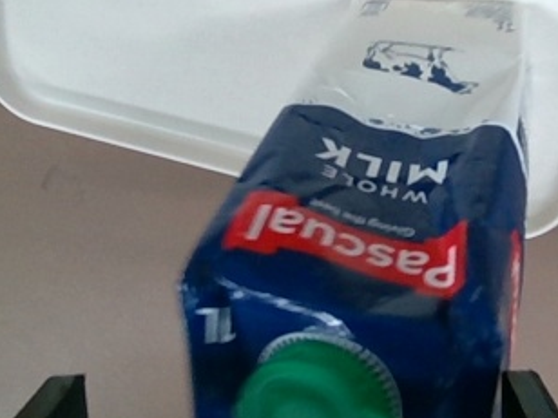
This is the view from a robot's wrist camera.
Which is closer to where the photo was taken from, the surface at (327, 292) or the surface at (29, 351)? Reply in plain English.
I'd say the surface at (327, 292).
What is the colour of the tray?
White
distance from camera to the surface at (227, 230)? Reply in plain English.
It's roughly 6.0 inches from the lens.
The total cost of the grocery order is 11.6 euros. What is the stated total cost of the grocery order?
11.6 euros
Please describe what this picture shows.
A Pascual whole milk carton is seen upside down in front of a tray on a plain brownish surface, with the dark tips of a gripper at the lower edges.
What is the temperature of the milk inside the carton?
It cannot be determined from the photo.
